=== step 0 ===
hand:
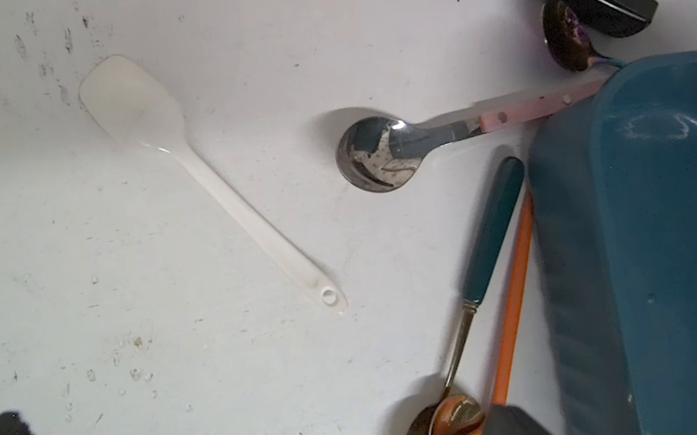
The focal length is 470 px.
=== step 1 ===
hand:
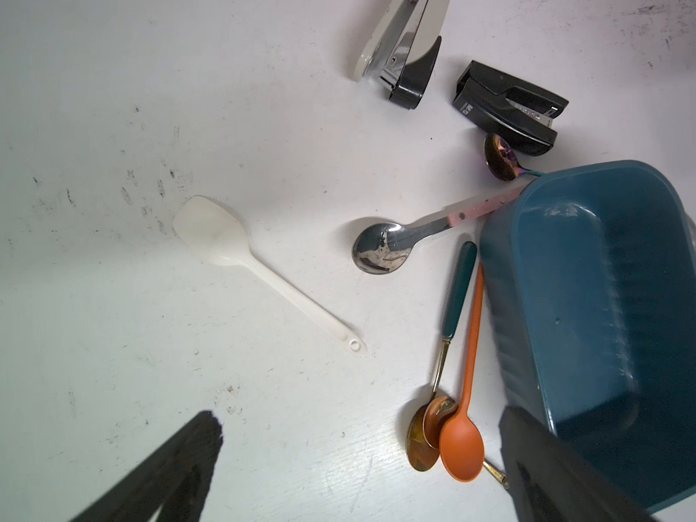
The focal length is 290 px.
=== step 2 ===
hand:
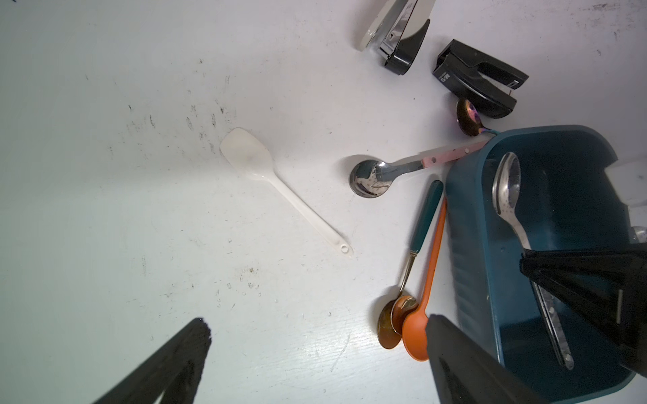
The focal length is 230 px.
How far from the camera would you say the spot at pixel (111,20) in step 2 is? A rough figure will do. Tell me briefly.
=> Estimated at 10 in.
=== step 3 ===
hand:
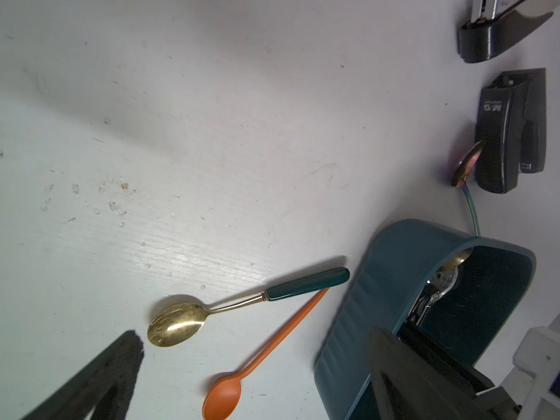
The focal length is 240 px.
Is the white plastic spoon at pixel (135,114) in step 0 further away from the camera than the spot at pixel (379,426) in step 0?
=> no
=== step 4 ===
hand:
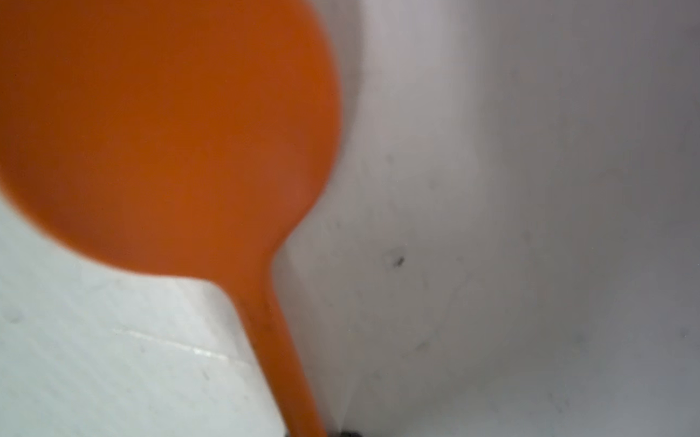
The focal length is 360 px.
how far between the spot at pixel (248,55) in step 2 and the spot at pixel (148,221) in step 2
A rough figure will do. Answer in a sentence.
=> It's about 8 in.
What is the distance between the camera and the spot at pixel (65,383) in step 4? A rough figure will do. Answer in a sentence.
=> I'd say 3 in.
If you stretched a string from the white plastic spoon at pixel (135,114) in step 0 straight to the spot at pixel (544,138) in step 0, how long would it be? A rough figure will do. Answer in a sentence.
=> The distance is about 9 in.
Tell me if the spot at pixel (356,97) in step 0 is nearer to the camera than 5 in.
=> no
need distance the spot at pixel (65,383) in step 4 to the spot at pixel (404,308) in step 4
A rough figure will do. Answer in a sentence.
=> That's roughly 3 in.
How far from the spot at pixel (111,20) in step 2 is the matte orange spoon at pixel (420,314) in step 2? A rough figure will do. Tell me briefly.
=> Around 18 in, point to point.
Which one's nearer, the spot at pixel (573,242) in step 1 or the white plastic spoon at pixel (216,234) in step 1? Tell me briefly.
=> The white plastic spoon at pixel (216,234) in step 1.
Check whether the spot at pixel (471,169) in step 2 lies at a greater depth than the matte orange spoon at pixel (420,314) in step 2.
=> no
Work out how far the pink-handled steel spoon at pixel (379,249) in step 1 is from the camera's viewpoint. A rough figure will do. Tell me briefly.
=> Depth: 9 in.
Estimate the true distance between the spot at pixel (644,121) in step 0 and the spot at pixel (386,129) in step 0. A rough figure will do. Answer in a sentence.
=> They're about 7 in apart.
